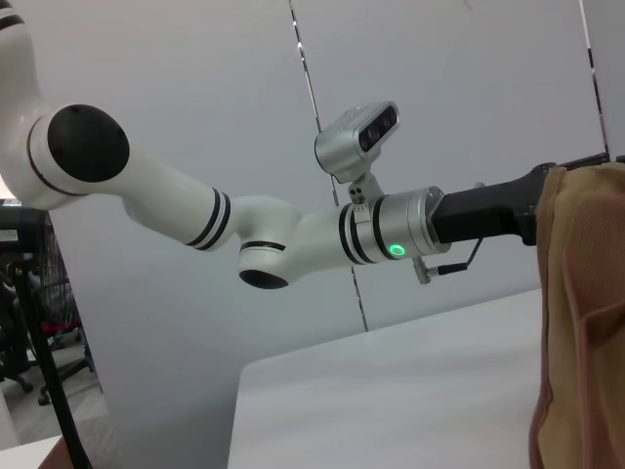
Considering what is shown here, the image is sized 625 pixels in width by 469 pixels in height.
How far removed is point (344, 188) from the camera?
0.861 meters

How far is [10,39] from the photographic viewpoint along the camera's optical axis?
42.8cm

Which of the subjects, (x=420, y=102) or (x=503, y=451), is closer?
(x=503, y=451)

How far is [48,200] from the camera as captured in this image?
0.480 m

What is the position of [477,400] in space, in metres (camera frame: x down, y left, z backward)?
(0.158, -0.152, -0.574)

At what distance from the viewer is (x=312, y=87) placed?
0.838 m

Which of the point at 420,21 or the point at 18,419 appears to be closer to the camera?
the point at 420,21

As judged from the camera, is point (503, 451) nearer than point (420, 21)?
Yes

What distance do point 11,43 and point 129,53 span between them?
41.2 centimetres

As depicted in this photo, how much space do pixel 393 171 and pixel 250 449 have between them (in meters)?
0.441

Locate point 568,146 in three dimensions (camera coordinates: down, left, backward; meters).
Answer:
(-0.130, -0.359, -0.858)

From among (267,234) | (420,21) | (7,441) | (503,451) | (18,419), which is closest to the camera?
(503,451)

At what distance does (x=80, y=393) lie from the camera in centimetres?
366.8

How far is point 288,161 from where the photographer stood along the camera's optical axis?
0.852 meters

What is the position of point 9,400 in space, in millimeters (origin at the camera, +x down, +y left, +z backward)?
(1055, 1991, -3838)

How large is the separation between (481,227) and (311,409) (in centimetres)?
28.8

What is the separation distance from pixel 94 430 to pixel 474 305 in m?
2.702

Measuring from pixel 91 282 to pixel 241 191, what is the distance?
253mm

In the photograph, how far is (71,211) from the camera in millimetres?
844

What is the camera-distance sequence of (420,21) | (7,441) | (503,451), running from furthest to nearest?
(7,441) > (420,21) > (503,451)

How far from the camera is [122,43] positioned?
82.1 centimetres

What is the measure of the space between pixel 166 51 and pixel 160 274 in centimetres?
31.3

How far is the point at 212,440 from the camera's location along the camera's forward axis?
0.892 metres
